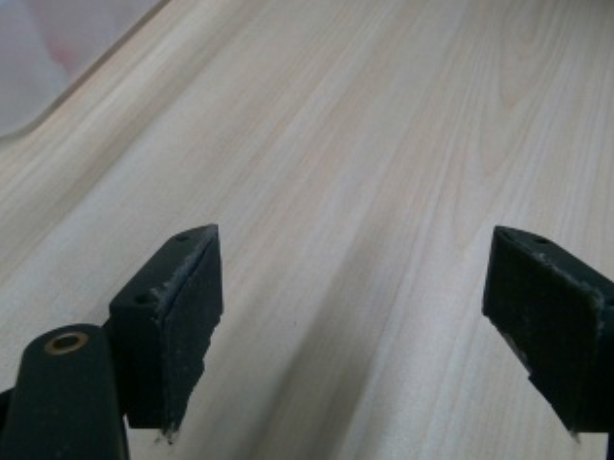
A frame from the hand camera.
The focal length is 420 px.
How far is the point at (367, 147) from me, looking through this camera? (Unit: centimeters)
16.7

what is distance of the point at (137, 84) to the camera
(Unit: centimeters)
15.6

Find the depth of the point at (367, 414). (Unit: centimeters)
12.6

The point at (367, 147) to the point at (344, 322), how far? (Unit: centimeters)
7.1

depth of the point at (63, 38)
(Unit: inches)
4.9

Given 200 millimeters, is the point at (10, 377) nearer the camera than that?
yep

